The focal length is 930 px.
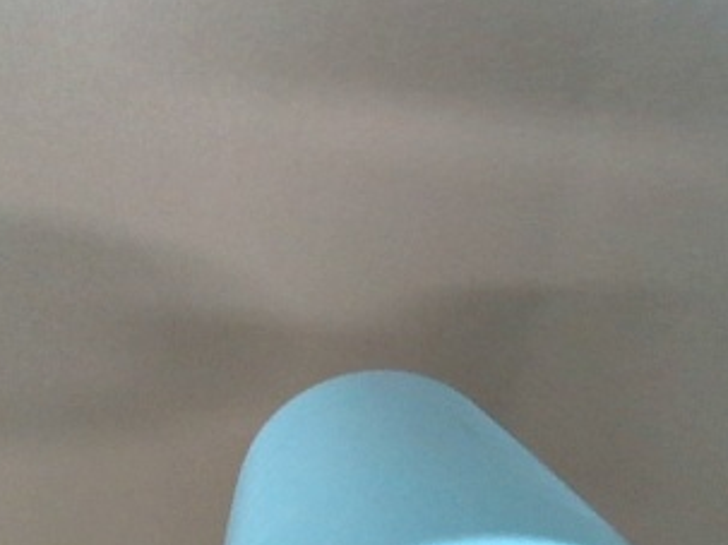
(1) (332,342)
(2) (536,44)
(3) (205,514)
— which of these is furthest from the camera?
(3) (205,514)

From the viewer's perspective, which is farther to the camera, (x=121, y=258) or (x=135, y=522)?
(x=135, y=522)

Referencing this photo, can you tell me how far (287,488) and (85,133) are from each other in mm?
139

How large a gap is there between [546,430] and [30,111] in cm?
18.0

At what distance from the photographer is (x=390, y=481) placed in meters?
0.139

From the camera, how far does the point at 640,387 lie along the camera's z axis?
289 millimetres

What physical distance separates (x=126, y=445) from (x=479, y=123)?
146 mm

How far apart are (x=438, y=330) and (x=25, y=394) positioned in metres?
0.129

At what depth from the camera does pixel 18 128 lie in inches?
9.87

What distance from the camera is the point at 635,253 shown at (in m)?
0.273

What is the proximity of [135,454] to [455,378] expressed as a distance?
0.104m

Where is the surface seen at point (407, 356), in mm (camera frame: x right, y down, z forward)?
(13, 25, 282)

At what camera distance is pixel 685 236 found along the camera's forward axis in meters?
0.272

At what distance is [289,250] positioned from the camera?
10.54 inches

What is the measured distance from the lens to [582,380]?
28.7cm

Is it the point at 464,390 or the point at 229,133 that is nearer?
the point at 229,133

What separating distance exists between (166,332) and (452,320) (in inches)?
3.35

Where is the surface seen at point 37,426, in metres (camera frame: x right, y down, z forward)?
(-0.103, 0.049, 0.285)

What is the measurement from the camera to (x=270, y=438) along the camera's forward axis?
191 millimetres

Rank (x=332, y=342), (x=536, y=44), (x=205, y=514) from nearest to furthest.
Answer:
(x=536, y=44)
(x=332, y=342)
(x=205, y=514)

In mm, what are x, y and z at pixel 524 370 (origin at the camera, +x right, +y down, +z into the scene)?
(48, 30, 285)

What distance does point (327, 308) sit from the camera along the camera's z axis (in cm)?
27.5

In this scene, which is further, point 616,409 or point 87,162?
point 616,409
